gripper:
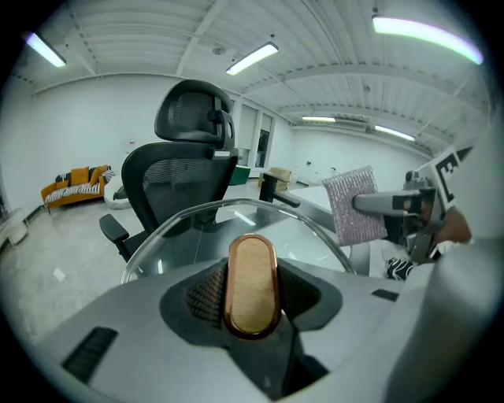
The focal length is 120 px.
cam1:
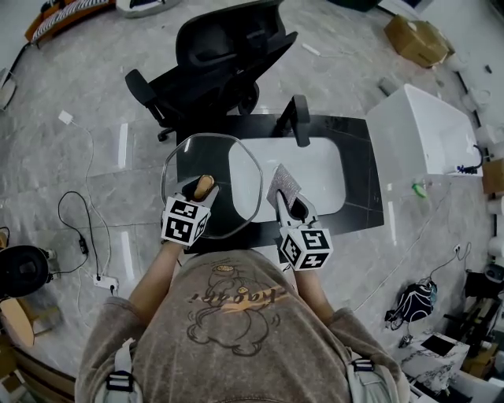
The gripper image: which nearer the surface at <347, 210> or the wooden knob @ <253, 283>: wooden knob @ <253, 283>
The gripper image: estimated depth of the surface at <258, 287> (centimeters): 8.3
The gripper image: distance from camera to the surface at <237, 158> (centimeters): 58.0
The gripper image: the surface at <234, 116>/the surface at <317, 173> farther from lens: surface at <317, 173>
